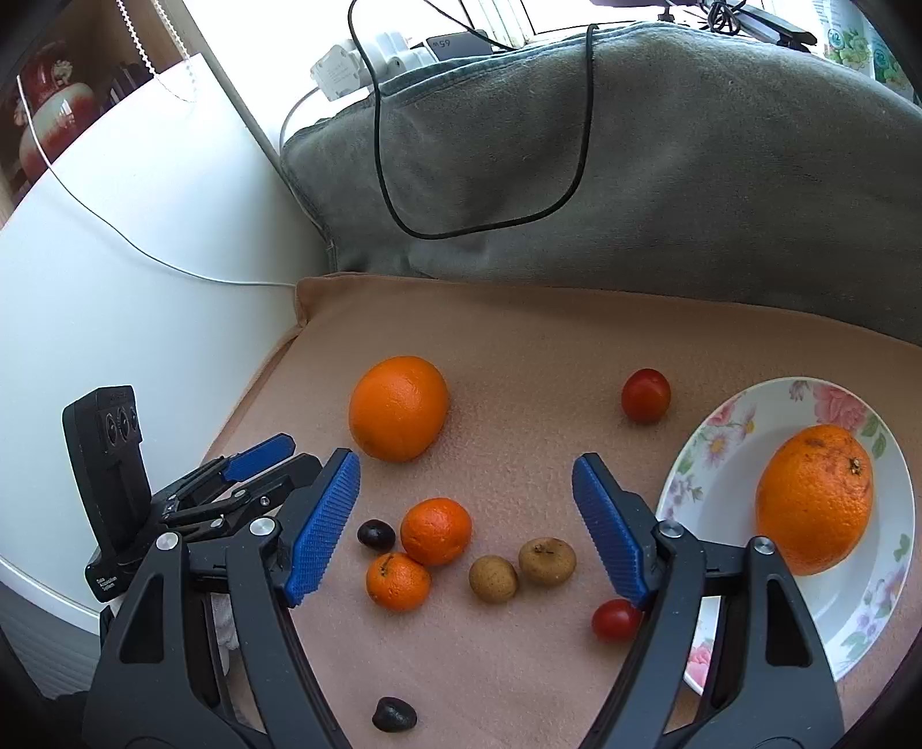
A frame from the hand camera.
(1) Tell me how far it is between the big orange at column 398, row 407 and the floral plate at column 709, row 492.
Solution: It's about 18.6 cm.
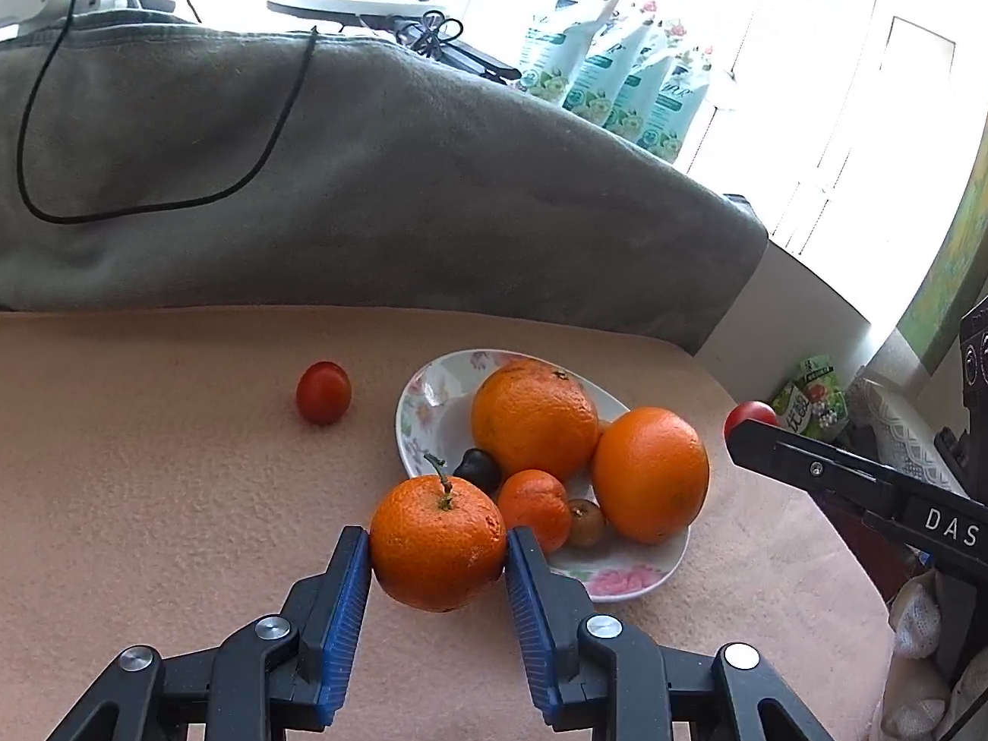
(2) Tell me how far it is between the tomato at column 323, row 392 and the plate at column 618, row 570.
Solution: It's about 17.5 cm.
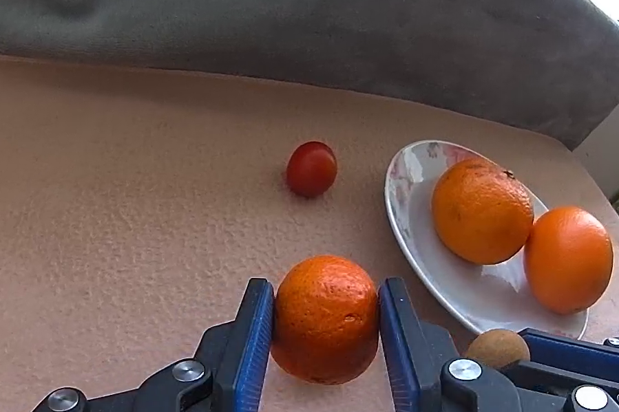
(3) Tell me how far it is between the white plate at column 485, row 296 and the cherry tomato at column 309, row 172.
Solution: It's about 13.9 cm.
